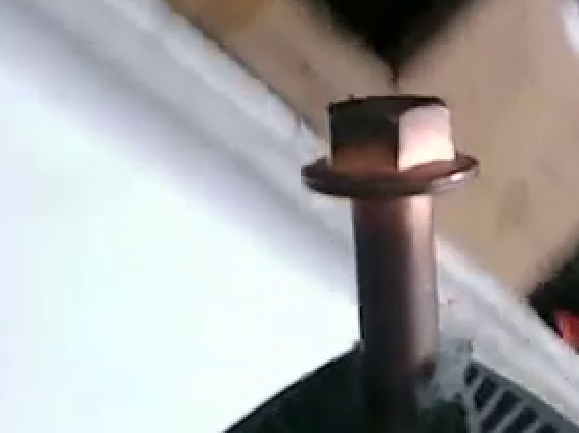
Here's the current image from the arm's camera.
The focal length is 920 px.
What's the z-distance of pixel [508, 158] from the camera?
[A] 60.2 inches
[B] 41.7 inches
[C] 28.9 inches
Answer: C
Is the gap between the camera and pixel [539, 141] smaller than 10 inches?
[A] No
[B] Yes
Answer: A
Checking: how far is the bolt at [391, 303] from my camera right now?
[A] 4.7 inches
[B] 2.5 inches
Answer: A
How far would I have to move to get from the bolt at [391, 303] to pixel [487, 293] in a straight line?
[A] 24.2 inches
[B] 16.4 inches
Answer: A
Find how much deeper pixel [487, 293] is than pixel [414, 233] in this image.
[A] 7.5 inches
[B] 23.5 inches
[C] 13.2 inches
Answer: B
